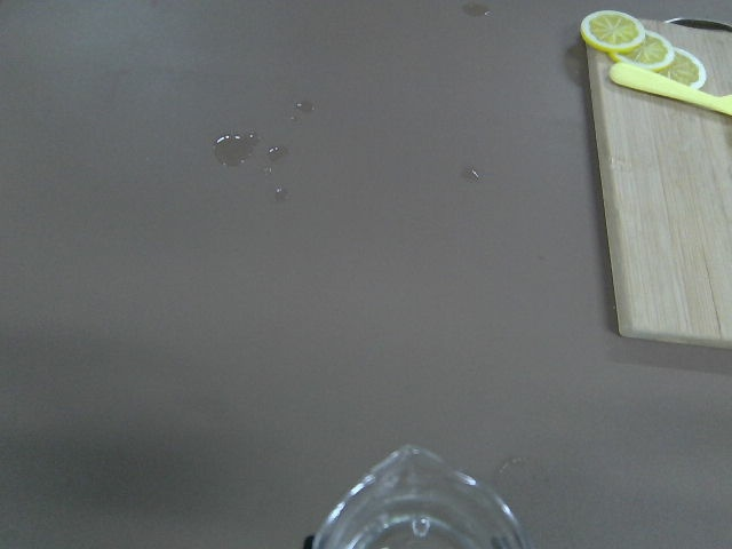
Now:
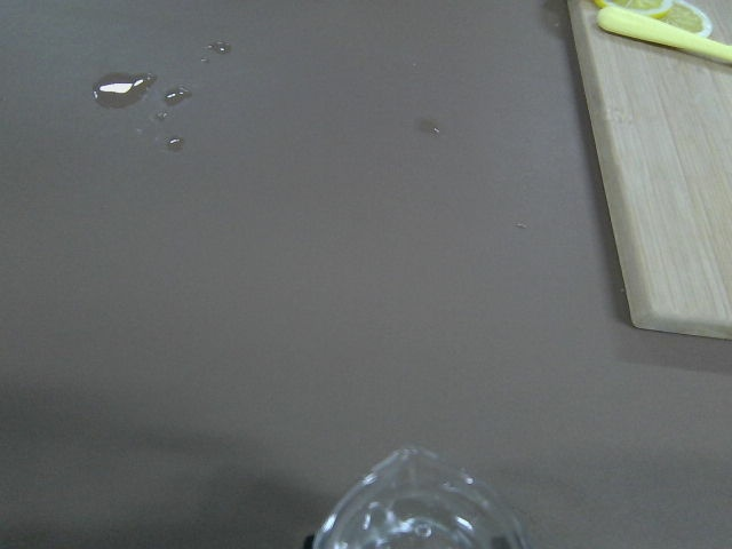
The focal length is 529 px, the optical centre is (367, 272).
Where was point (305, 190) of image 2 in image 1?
[379, 231]
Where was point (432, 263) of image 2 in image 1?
[474, 288]
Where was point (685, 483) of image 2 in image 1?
[647, 446]
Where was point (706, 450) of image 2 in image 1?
[664, 424]
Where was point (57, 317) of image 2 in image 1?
[219, 332]
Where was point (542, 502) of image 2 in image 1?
[548, 458]
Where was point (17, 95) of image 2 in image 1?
[159, 156]
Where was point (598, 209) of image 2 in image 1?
[600, 242]
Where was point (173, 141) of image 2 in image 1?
[279, 192]
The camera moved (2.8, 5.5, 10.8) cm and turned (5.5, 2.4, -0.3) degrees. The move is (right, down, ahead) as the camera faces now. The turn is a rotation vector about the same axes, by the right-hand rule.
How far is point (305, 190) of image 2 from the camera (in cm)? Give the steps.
In image 1: (379, 231)
Lens distortion: small
Without the rotation = (379, 231) rotated by (-5.5, -2.4, 0.3) degrees = (357, 282)
Shift in y = 282 - 190 = 92 px
Pixels from centre = 282 - 272 = 10 px
Depth = (focal length * move down - pixels from centre * move ahead) / shift = (529 * 5.5 - 10 * 10.8) / 92 = (2909.5 - 108) / 92 = 2801.5 / 92 = 30.5 cm
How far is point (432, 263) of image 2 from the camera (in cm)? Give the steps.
In image 1: (474, 288)
Lens distortion: small
Without the rotation = (474, 288) rotated by (-5.5, -2.4, 0.3) degrees = (452, 339)
Shift in y = 339 - 263 = 76 px
Pixels from centre = 339 - 272 = 67 px
Depth = (focal length * move down - pixels from centre * move ahead) / shift = (529 * 5.5 - 67 * 10.8) / 76 = (2909.5 - 723.6) / 76 = 2185.9 / 76 = 28.8 cm
